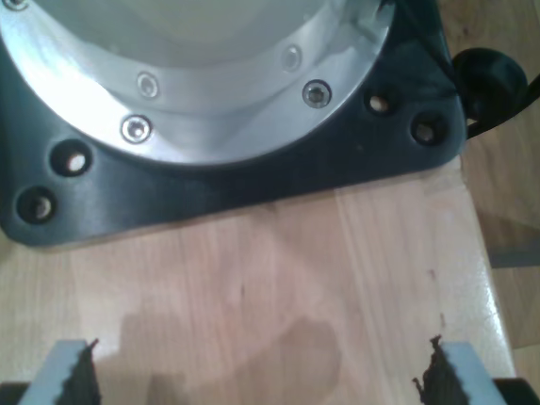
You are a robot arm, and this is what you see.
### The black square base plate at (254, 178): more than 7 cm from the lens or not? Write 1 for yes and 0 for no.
1

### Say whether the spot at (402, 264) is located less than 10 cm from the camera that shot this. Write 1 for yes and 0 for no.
0

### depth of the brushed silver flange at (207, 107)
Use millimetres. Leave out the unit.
166

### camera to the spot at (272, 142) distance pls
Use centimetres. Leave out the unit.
16.8

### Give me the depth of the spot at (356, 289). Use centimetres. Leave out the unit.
17.9

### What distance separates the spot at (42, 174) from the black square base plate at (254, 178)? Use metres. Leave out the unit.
0.064

